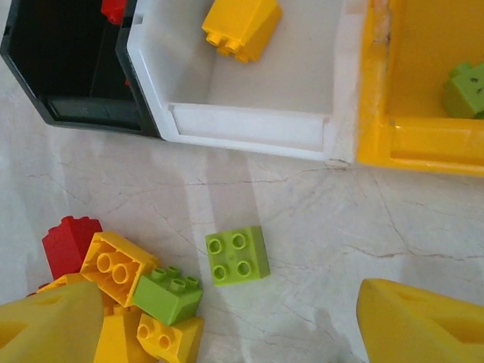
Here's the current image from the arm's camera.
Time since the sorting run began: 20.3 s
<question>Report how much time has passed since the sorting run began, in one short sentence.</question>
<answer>The sorting run began 20.3 s ago.</answer>
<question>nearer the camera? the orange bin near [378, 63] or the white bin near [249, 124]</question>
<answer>The orange bin is in front.</answer>
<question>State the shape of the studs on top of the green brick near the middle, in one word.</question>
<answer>Round</answer>
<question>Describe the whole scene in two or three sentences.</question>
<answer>Three open bins, one black, one white and one yellow-orange, sit side by side along the top of the view, with a few toy bricks inside them. Below them, a pile of red, yellow and green bricks lies at the lower left, and a single green brick sits apart near the middle. Two yellow gripper fingers reach in from the bottom corners.</answer>
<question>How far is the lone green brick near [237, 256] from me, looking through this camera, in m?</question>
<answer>Around 0.207m.</answer>
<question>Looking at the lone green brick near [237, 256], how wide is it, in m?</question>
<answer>roughly 0.035m</answer>
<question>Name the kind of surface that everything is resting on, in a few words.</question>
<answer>A pale, marble-look surface</answer>
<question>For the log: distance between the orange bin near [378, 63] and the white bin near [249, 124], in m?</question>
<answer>Close to 0.075m.</answer>
